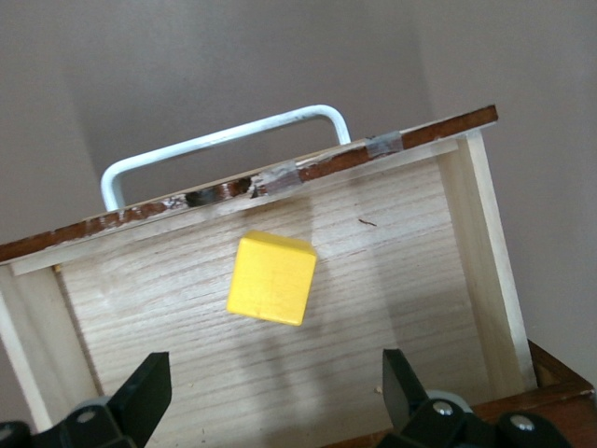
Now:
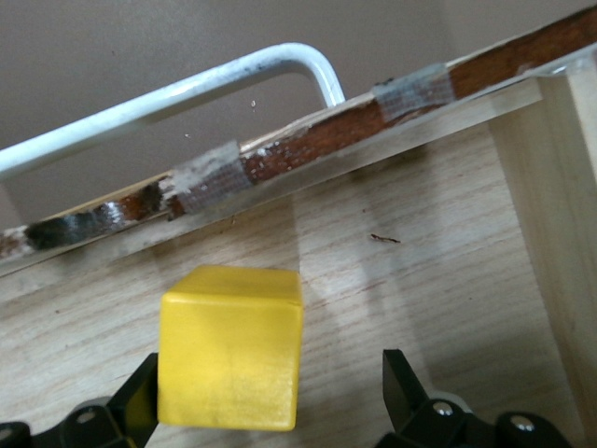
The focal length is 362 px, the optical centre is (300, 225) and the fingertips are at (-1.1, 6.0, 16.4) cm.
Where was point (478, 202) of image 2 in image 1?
[427, 205]
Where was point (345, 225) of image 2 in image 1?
[343, 212]
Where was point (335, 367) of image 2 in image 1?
[329, 302]
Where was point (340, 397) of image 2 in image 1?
[331, 322]
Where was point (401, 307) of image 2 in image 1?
[374, 267]
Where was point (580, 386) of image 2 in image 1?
[481, 325]
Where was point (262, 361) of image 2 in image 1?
[290, 283]
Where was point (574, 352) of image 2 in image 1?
[477, 302]
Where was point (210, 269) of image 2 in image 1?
[258, 232]
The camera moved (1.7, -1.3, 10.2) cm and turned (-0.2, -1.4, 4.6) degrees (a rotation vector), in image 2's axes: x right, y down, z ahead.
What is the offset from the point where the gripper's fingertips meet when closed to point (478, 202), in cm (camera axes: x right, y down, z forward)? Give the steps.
In image 1: (427, 205)
Lens distortion: small
Without the rotation = (427, 205) rotated by (0.2, 1.4, -4.6) degrees = (435, 193)
Disparity in x = 435 - 478 = -43 px
Pixels from centre = 435 - 300 = 135 px
Depth = (focal length * move right - pixels from centre * move ahead) / disparity = (362 * 1.7 - 135 * 10.2) / (-43) = (615.4 - 1377) / (-43) = -761.6 / (-43) = 17.7 cm
Right of the camera = (x - centre x) * depth / focal length = (478 - 300) * 17.7 / 362 = 8.7 cm
Down from the camera = (y - centre y) * depth / focal length = (202 - 225) * 17.7 / 362 = -1.1 cm
From the fingertips = (right, down, depth) - fingertips = (8.7, -1.1, 17.7) - (-1.1, 6.0, 16.4) = (9.8, -7.1, 1.3) cm
Is that point where the fingertips would close? no
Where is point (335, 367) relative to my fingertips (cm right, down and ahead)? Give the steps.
In image 1: (329, 302)
Lens distortion: small
Without the rotation = (329, 302) rotated by (0.2, 1.4, -4.6) degrees = (344, 298)
Disparity in y = 298 - 367 = -69 px
Pixels from centre = 298 - 225 = 73 px
Depth = (focal length * move down - pixels from centre * move ahead) / disparity = (362 * (-1.3) - 73 * 10.2) / (-69) = (-470.6 - 744.6) / (-69) = -1215.2 / (-69) = 17.6 cm
Right of the camera = (x - centre x) * depth / focal length = (335 - 300) * 17.6 / 362 = 1.7 cm
Down from the camera = (y - centre y) * depth / focal length = (367 - 225) * 17.6 / 362 = 6.9 cm
From the fingertips = (right, down, depth) - fingertips = (1.7, 6.9, 17.6) - (-1.1, 6.0, 16.4) = (2.8, 0.9, 1.2) cm
Is that point where the fingertips would close? maybe
